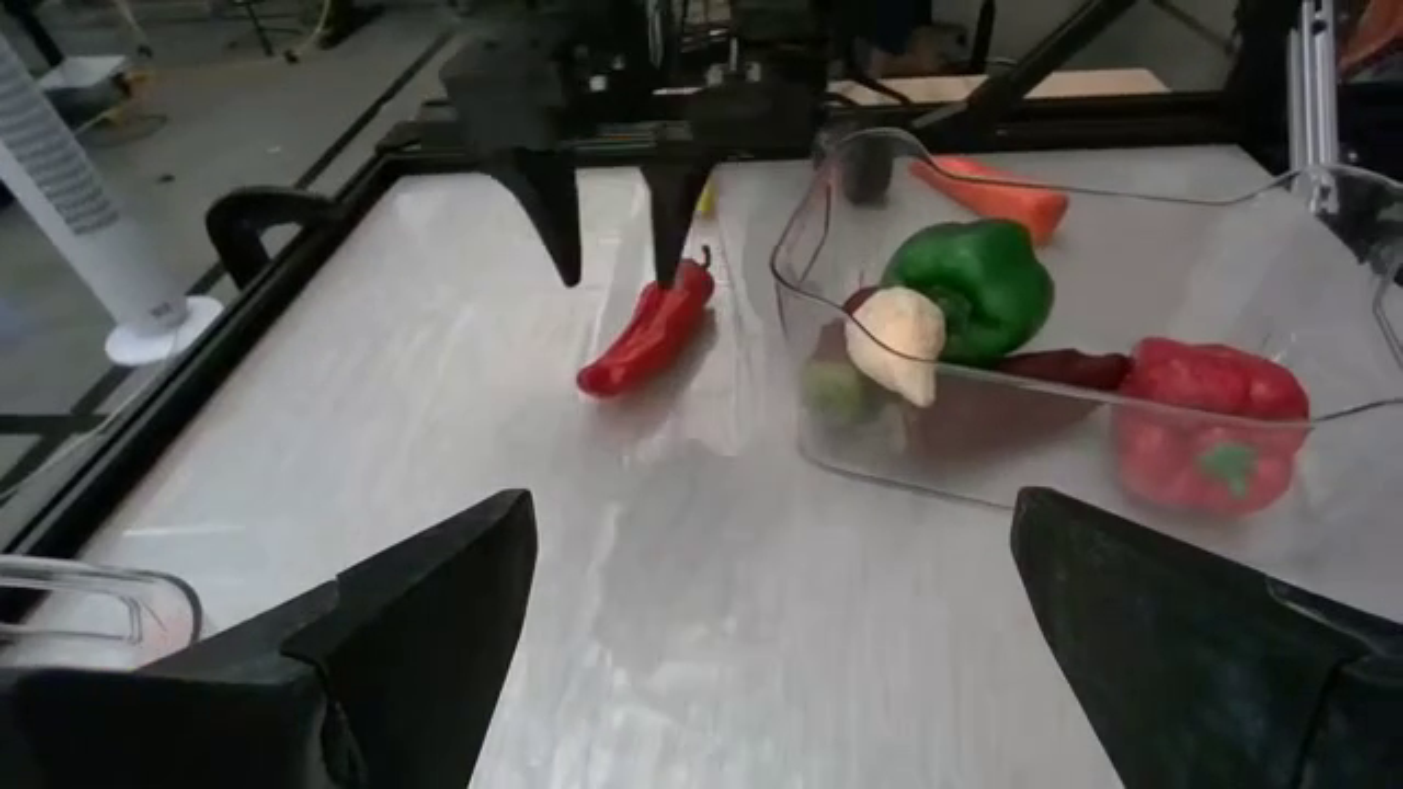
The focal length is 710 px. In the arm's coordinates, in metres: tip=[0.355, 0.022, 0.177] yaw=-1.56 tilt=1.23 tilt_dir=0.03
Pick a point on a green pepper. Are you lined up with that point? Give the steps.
Green pepper: pixel (967, 264)
Going straight down, the gripper lands: below the image
Offset right in the image ≈ 0.103 m
Offset up in the image ≈ 0.216 m
Image right, in the arm's axes = (cos(yaw), sin(yaw)) = (cos(-1.56), sin(-1.56)) = (0.011, -1.000)
Image up, in the arm's axes = (-sin(yaw), cos(yaw)) = (1.000, 0.011)
Move = offset right × image right + offset up × image up = 0.103 × (0.011, -1.000) + 0.216 × (1.000, 0.011) = (0.217, -0.101) m
Target = tip + move = (0.355, 0.022) + (0.217, -0.101) = (0.572, -0.079) m
Distance to move = √(0.217² + (-0.101)²) = 0.239 m
Lined up (within 0.02 m)? 0.239 ≥ 0.02, so no
